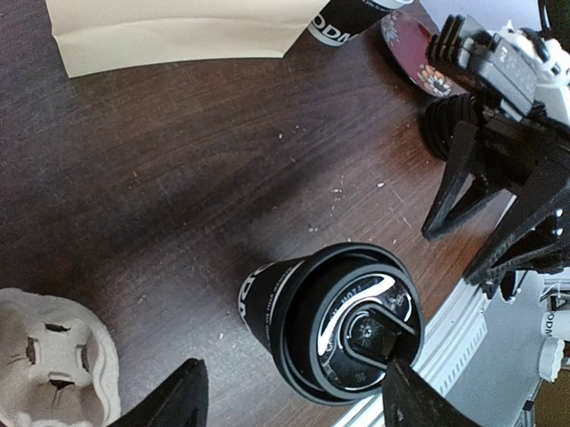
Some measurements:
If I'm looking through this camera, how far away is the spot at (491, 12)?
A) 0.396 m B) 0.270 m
A) 0.396 m
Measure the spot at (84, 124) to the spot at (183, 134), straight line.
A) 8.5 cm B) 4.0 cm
A) 8.5 cm
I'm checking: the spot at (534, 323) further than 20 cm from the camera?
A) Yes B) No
A) Yes
